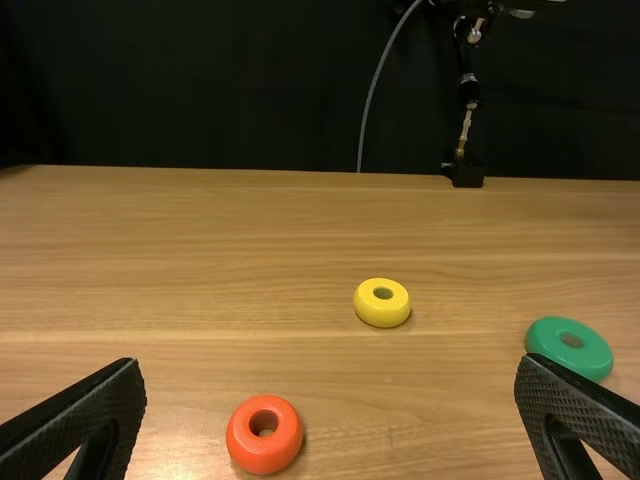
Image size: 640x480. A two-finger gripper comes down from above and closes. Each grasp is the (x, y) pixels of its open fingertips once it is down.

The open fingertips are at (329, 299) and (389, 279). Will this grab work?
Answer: No

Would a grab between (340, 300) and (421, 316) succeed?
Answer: Yes

